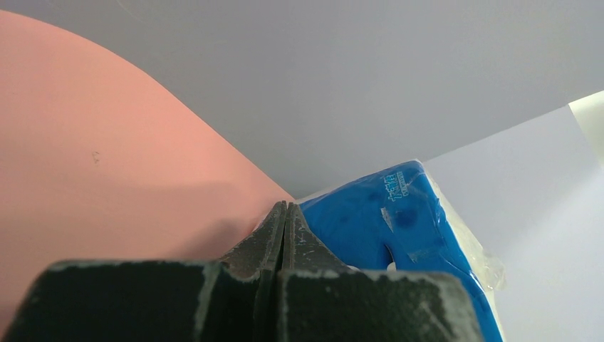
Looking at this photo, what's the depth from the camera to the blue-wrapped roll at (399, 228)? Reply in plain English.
I'd estimate 13.1cm.
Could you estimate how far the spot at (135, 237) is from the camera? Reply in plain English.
The spot at (135, 237) sits about 11.4cm away.
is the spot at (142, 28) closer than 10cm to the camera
No
